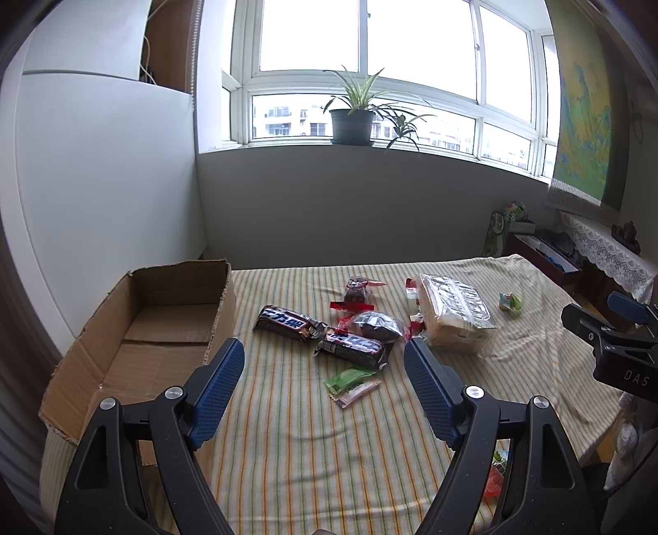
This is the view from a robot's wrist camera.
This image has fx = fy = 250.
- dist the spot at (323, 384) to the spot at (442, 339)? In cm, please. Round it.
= 13
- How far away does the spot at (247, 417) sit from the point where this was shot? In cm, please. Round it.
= 19
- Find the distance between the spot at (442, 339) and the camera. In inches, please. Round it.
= 9
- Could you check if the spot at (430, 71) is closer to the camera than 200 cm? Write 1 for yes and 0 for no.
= 1
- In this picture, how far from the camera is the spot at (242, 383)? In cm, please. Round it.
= 23
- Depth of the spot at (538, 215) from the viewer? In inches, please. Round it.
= 35
